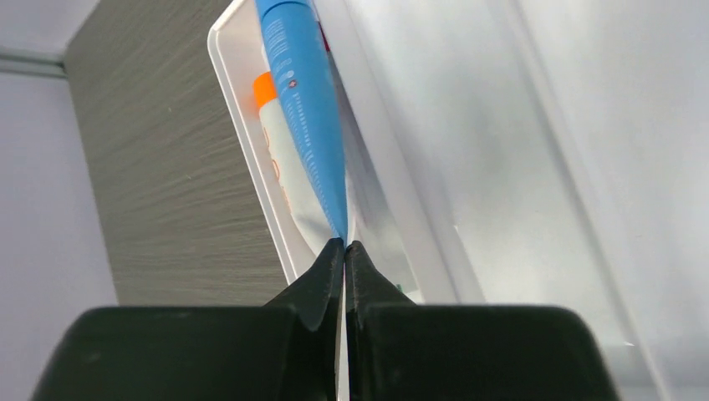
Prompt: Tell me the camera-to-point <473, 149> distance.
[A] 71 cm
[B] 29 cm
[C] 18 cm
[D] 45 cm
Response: C

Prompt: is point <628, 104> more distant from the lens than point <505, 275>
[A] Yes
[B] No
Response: B

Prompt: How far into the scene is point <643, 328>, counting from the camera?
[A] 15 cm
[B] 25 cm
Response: A

